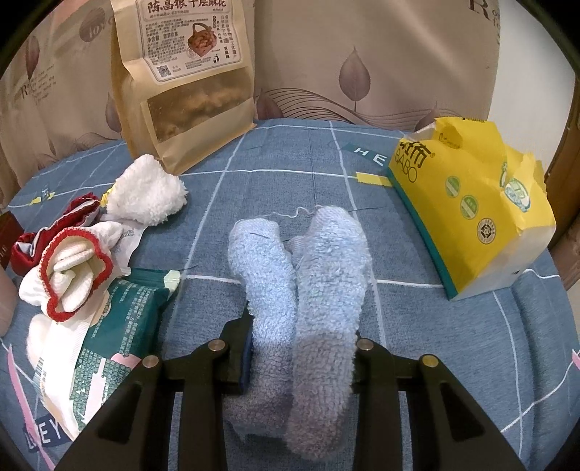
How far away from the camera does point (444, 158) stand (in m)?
0.131

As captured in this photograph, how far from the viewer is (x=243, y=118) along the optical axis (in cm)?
26.9

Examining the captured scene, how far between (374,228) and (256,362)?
0.444ft

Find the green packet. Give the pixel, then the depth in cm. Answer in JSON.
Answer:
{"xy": [119, 326], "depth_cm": 8.5}

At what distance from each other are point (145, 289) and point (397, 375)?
0.429ft

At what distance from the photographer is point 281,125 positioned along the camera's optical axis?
11.62 inches

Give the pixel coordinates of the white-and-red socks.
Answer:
(72, 268)

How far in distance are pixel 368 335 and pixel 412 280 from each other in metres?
0.054

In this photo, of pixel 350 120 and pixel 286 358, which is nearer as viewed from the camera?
pixel 286 358

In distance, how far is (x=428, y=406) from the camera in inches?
1.78

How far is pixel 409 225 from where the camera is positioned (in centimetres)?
17.3

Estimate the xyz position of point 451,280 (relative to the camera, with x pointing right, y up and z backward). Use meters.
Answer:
(0.115, -0.025, -0.127)

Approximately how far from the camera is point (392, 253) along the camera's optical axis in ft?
0.503

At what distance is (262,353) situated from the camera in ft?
0.268

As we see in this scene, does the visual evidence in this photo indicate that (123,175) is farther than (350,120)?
No

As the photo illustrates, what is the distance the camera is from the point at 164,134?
0.574ft

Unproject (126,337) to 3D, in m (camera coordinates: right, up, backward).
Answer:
(-0.082, -0.046, -0.083)

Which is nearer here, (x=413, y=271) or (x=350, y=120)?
(x=413, y=271)

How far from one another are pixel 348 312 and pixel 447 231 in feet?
0.361
